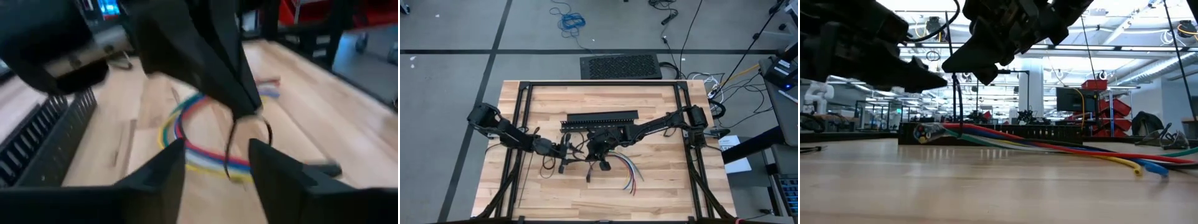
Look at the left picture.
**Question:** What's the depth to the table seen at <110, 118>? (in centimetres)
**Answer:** I'd say 33.1 centimetres.

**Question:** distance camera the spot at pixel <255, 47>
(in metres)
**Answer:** The spot at pixel <255, 47> sits about 0.584 metres away.

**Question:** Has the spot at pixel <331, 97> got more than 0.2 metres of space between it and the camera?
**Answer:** yes

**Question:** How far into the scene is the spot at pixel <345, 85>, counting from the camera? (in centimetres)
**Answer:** It's roughly 35.1 centimetres from the lens.

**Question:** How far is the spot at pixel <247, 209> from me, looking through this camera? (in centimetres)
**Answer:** Estimated at 18.0 centimetres.

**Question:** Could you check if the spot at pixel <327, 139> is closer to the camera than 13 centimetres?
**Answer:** no

